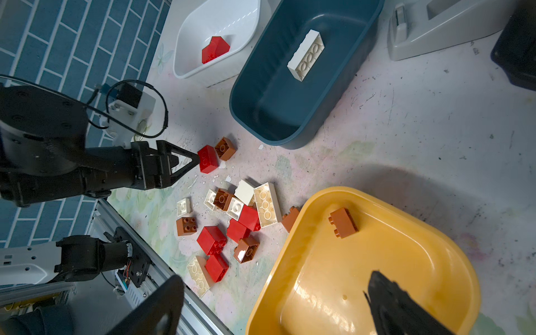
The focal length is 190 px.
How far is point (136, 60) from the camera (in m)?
0.671
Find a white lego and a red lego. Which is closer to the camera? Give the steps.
White lego: pixel (308, 52), depth ~ 31.1 cm
Red lego: pixel (218, 47), depth ~ 42.6 cm
Comparison: 31.1 < 42.6
Closer: white lego
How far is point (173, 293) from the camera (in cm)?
8.6
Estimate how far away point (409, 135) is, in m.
0.245
